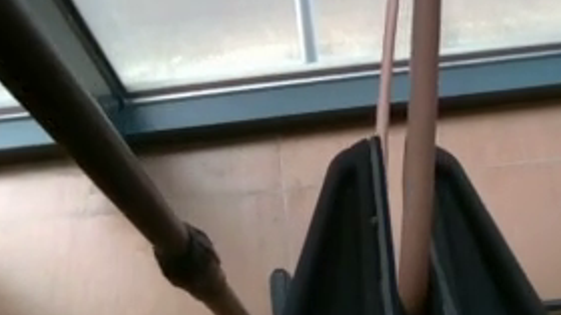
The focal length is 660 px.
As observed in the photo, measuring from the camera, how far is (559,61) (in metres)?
1.31

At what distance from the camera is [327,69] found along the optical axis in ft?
4.42

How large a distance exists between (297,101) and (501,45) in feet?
1.43

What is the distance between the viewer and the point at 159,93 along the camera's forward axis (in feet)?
4.52

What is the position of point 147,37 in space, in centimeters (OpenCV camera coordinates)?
(-23.8, -21.8, 123.7)

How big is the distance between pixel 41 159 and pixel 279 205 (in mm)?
508

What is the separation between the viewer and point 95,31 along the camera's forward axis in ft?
3.99

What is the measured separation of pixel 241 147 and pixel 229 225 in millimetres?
171

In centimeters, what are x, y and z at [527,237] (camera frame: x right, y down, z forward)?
(47.1, 15.2, 119.7)

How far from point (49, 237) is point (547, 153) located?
3.278 ft

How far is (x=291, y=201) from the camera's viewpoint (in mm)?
1293

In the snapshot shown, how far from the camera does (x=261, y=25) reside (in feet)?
4.02

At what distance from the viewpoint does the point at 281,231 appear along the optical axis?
1268 mm

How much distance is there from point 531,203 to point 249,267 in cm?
55.8

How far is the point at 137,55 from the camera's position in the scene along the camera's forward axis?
4.213 ft

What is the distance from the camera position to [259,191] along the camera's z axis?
1.31 m

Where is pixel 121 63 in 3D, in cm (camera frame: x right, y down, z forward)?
(-30.1, -17.9, 130.5)
